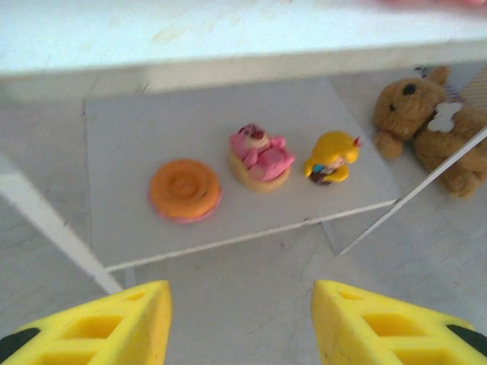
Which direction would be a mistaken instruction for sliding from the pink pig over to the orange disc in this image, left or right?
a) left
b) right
b) right
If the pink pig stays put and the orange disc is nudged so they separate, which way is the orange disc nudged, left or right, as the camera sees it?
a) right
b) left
b) left
